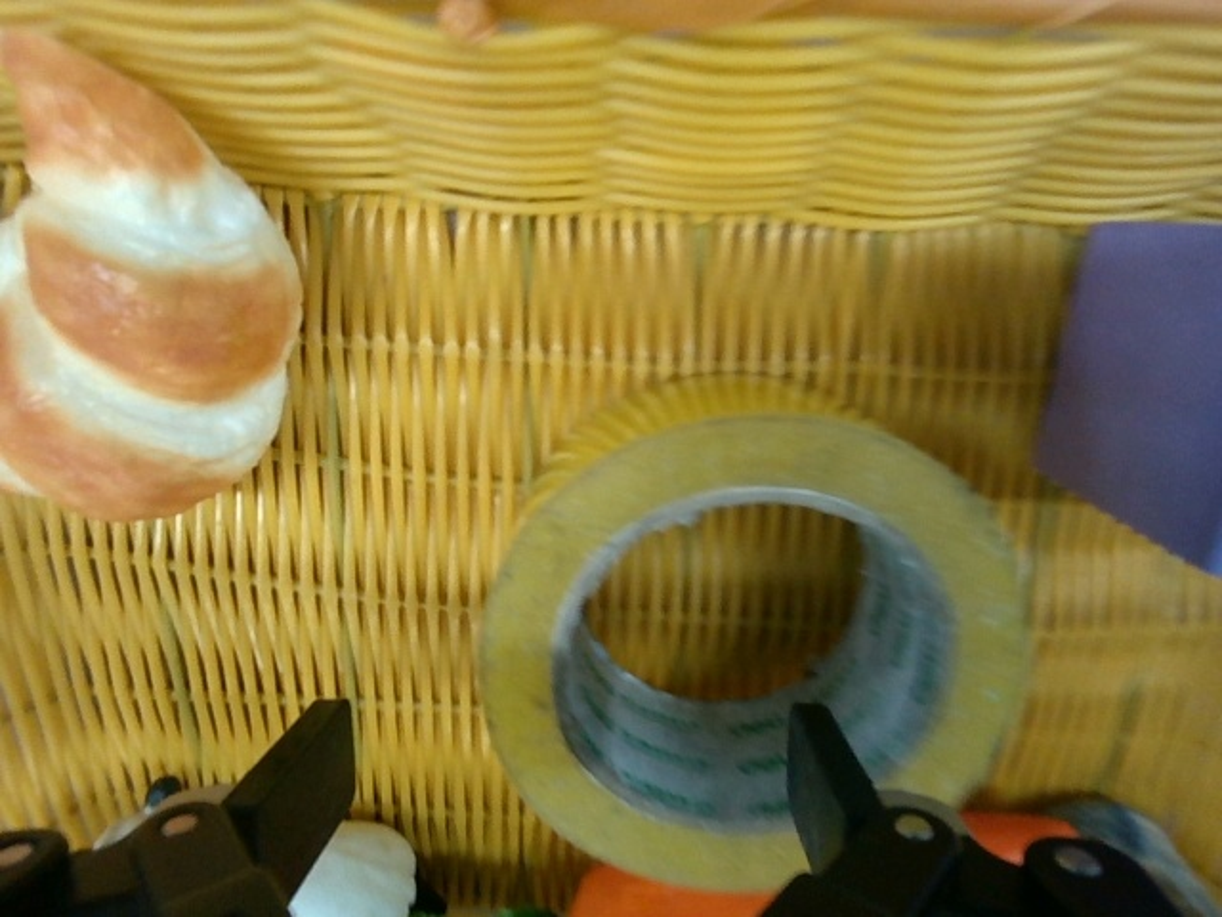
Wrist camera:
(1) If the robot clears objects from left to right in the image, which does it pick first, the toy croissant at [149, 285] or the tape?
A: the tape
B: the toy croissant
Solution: B
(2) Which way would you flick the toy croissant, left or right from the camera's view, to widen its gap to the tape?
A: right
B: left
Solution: B
